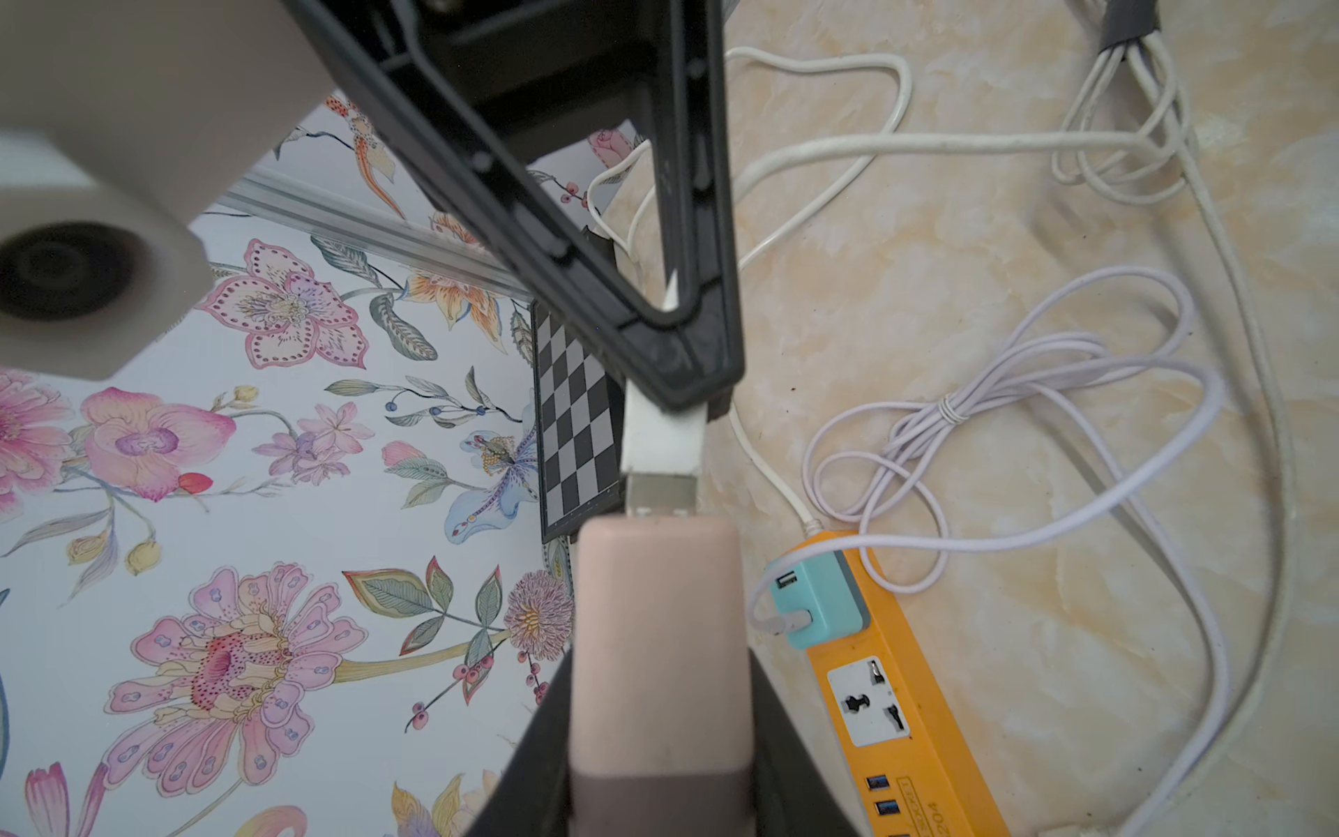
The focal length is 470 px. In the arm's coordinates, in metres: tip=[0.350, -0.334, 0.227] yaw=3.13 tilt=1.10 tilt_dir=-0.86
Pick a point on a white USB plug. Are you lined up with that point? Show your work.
White USB plug: pixel (664, 434)
Going straight down, the gripper lands at: (1018, 598)
Offset right in the picture ≈ 0.027 m (measured parallel to the ground, though from here the point appears left of the landing spot)
Offset up in the picture ≈ 0.039 m
Picture right, in the arm's axes = (cos(yaw), sin(yaw)) = (cos(3.13), sin(3.13)) = (-1.000, 0.012)
Picture up, in the arm's axes = (-sin(yaw), cos(yaw)) = (-0.012, -1.000)
Move = offset right × picture right + offset up × picture up = 0.027 × (-1.000, 0.012) + 0.039 × (-0.012, -1.000) = (-0.027, -0.039) m
Goal = tip + move = (0.350, -0.334) + (-0.027, -0.039) = (0.323, -0.373) m
Distance to move = √((-0.027)² + (-0.039)²) = 0.047 m
Lined up (within 0.02 m)? 0.047 ≥ 0.02, so no
